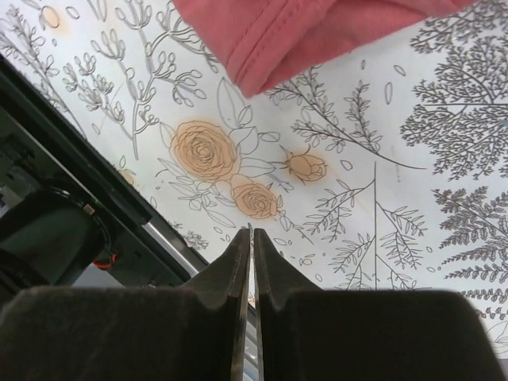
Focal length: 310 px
[request] Robot, how far are your fingertips from the fabric at (x=265, y=41)?
[reply] 8.3 cm.
